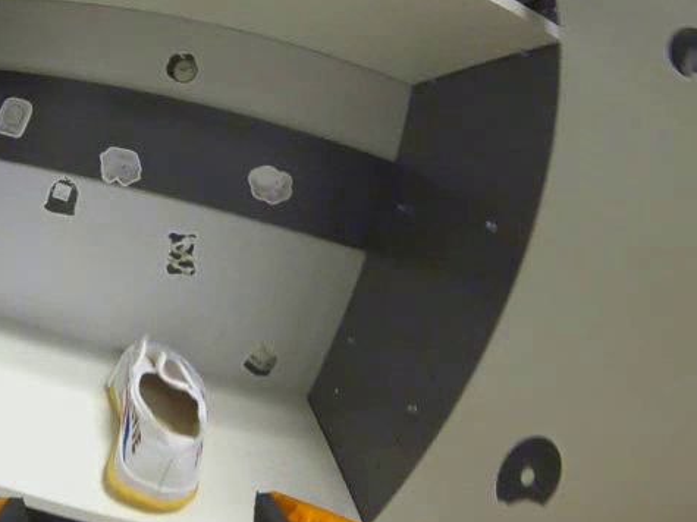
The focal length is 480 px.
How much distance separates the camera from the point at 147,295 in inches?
18.35

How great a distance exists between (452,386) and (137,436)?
210 mm

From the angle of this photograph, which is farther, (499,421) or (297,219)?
(297,219)

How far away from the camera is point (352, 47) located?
45.5 centimetres

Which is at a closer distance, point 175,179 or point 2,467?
point 2,467

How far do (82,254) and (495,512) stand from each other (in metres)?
0.461

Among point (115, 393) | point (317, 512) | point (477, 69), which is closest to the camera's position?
point (317, 512)

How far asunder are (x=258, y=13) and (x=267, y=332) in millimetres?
385

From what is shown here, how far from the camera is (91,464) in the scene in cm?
26.4

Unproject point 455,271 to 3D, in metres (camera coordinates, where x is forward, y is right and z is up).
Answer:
(0.356, 0.085, -0.008)

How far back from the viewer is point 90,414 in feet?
1.062

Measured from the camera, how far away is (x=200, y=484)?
299 millimetres

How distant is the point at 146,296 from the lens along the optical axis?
1.528ft

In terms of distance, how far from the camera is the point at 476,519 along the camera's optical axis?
210mm

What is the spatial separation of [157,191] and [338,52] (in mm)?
267

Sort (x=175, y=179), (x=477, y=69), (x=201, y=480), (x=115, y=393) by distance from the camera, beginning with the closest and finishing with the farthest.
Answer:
(x=201, y=480) → (x=115, y=393) → (x=477, y=69) → (x=175, y=179)

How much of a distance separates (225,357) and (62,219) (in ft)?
0.830

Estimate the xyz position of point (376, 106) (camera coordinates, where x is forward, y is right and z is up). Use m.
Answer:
(0.510, 0.046, 0.193)

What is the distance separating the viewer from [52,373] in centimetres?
35.7

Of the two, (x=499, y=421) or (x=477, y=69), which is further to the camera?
(x=477, y=69)

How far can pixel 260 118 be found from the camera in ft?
1.546

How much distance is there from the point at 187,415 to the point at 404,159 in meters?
0.367

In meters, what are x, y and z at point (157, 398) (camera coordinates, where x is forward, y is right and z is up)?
(0.298, -0.130, -0.112)
